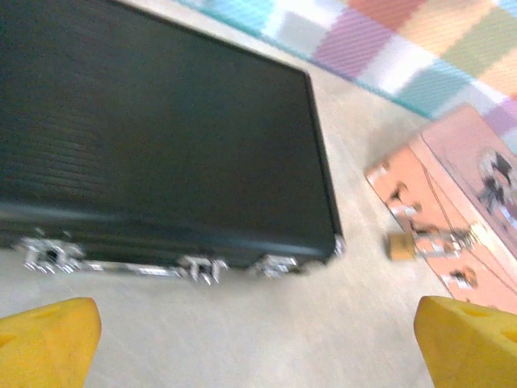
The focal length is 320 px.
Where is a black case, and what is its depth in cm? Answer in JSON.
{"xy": [153, 137], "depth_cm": 20.9}
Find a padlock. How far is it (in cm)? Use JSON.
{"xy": [398, 246], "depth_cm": 35.0}
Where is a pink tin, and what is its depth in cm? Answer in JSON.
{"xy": [464, 210], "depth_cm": 31.9}
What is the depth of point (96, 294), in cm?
21.5
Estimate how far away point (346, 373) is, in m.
0.269
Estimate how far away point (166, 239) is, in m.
0.190
